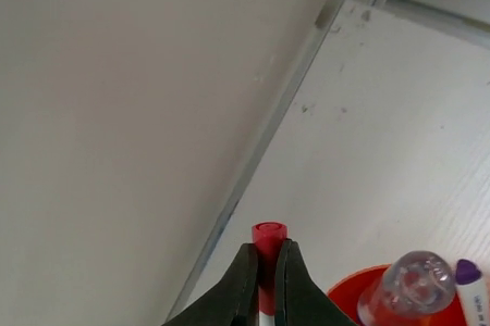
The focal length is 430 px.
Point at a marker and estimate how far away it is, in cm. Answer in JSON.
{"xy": [472, 286], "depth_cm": 20.1}
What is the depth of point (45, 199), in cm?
34.7
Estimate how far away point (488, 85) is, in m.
0.325
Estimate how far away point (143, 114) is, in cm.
36.7
